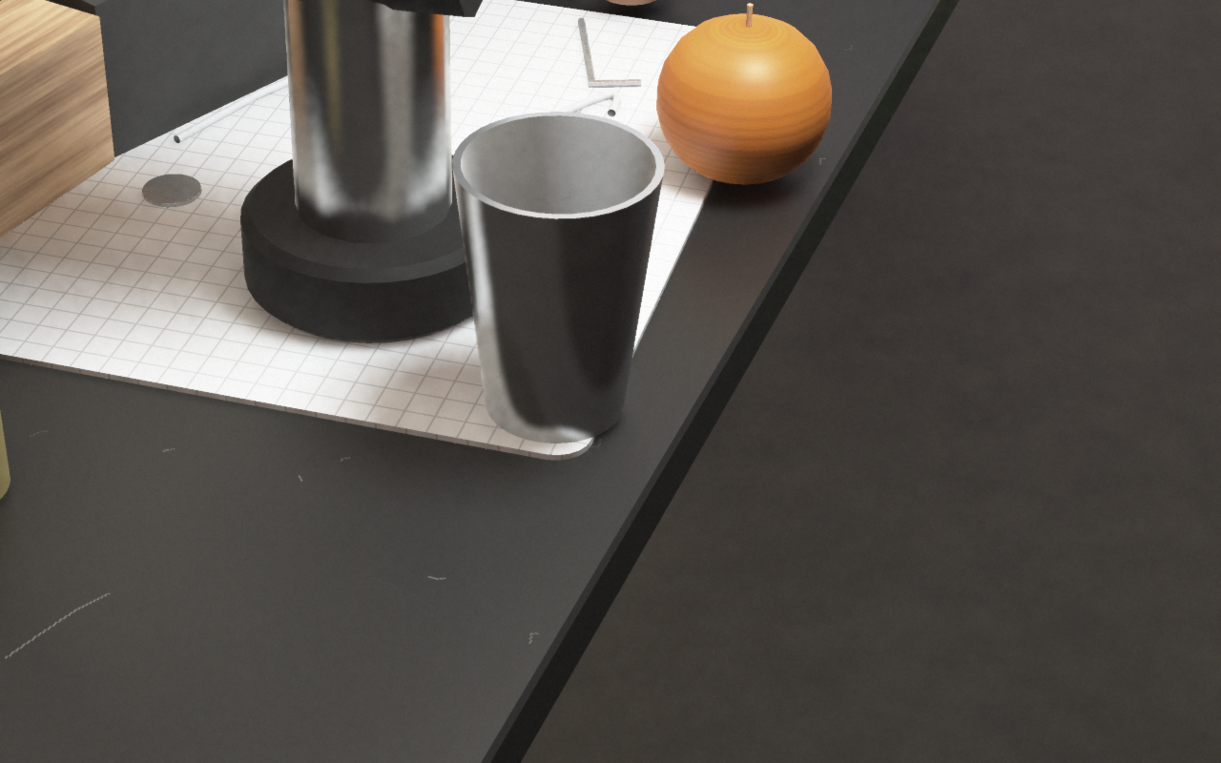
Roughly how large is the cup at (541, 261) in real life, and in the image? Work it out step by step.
Real span ≈ 12.2 cm
Opposite edges: (513, 434), (567, 112)
Span in pixels = √((567 - 513)² + (434 - 112)²) = 326 px
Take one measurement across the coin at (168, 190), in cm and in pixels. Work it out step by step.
Real span ≈ 2.5 cm
Opposite edges: (142, 190), (200, 190)
Span in pixels = 200 - 142 = 58 px
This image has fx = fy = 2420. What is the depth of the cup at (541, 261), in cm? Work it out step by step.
Depth = focal length × real span / span in pixels = 2420 × 12.2 / 326 = 90.6 cm
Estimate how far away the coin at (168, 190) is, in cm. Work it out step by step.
Depth = focal length × real span / span in pixels = 2420 × 2.5 / 58 = 104.3 cm
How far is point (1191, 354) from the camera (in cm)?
243.0
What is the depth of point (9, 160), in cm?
100.7
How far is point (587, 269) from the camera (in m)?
0.857
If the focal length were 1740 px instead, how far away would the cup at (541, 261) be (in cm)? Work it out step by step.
Depth = focal length × real span / span in pixels = 1740 × 12.2 / 326 = 65.1 cm
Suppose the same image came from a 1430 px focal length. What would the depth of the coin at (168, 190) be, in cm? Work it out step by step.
Depth = focal length × real span / span in pixels = 1430 × 2.5 / 58 = 61.6 cm
